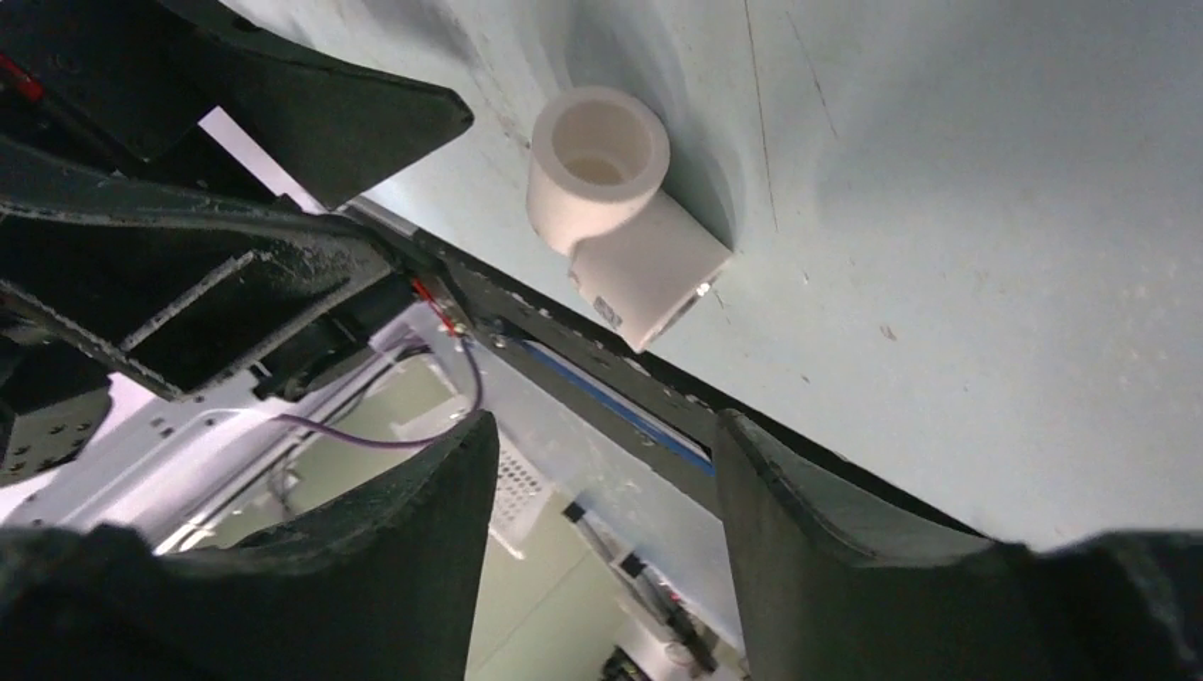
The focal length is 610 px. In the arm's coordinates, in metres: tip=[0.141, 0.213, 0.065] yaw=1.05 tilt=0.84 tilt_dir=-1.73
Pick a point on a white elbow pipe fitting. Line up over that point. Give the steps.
White elbow pipe fitting: at (649, 261)
Going straight down, the gripper lands at: (759, 268)
Offset right in the picture ~ -0.019 m
Offset up in the picture ~ 0.009 m
Picture right, in the arm's axes = (cos(yaw), sin(yaw)) = (cos(1.05), sin(1.05)) = (0.498, 0.867)
Picture up, in the arm's axes = (-sin(yaw), cos(yaw)) = (-0.867, 0.498)
Move = offset right * picture right + offset up * picture up = -0.019 * (0.498, 0.867) + 0.009 * (-0.867, 0.498) = (-0.017, -0.012) m
New position = tip + move = (0.141, 0.213) + (-0.017, -0.012) = (0.124, 0.201) m
Distance to move = sqrt((-0.017)**2 + (-0.012)**2) = 0.021 m
Lined up before the move (within 0.02 m)? 0.021 >= 0.02, so no
